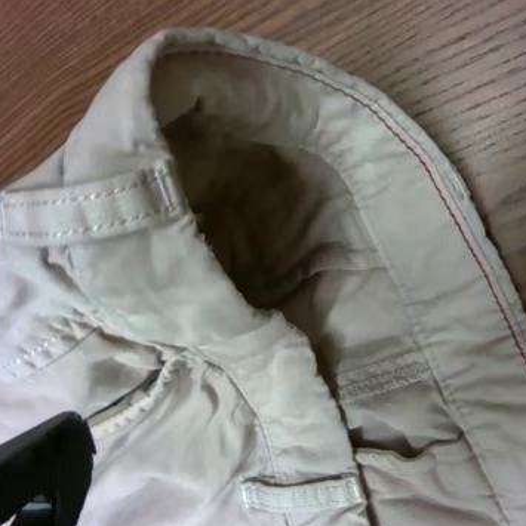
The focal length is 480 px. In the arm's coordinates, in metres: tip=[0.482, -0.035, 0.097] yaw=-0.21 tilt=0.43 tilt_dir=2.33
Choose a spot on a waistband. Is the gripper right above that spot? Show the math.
Waistband: at (289, 295)
Where the gripper would land: (402, 318)
Gap right in the image ~ -0.044 m
Gap up in the image ~ 0.005 m
Image right, in the arm's axes = (cos(yaw), sin(yaw)) = (cos(-0.21), sin(-0.21)) = (0.978, -0.208)
Image up, in the arm's axes = (-sin(yaw), cos(yaw)) = (0.208, 0.978)
Move = gap right * image right + gap up * image up = -0.044 * (0.978, -0.208) + 0.005 * (0.208, 0.978) = (-0.042, 0.014) m
Goal = tip + move = (0.482, -0.035) + (-0.042, 0.014) = (0.440, -0.021) m
Length of the move = sqrt((-0.042)**2 + 0.014**2) = 0.044 m
Lined up (within 0.02 m)? 0.044 >= 0.02, so no
